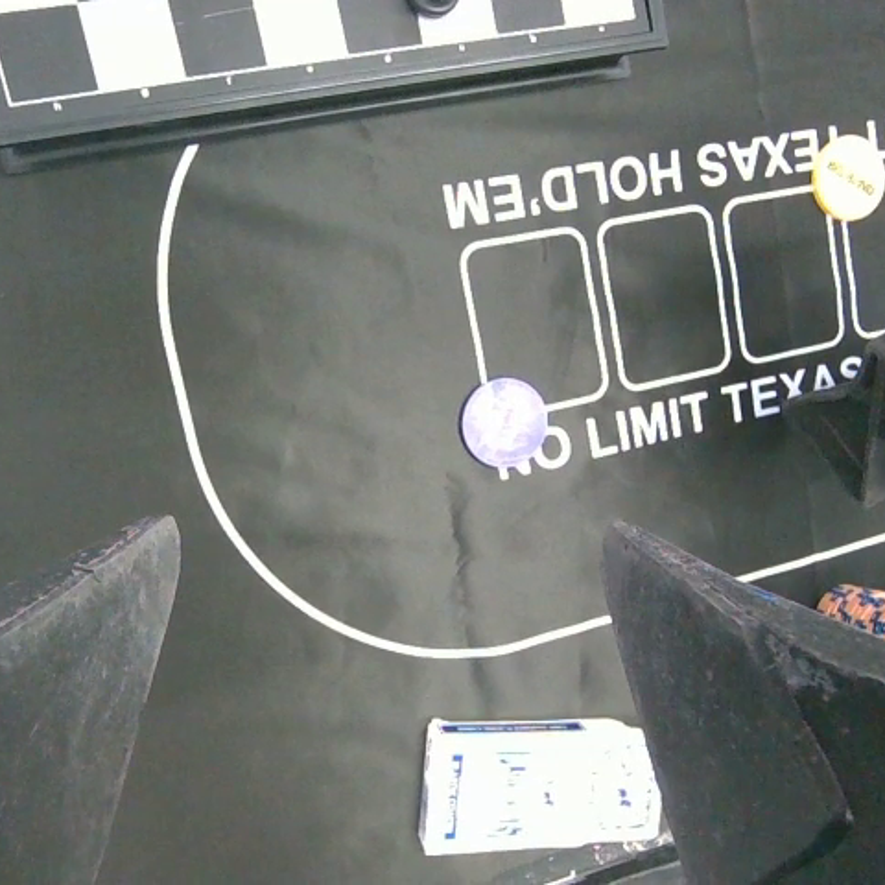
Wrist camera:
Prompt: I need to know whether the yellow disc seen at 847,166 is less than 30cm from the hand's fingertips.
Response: no

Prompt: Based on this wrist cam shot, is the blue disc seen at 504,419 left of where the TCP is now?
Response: no

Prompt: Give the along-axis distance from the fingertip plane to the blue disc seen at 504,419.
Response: 17.6cm ahead.

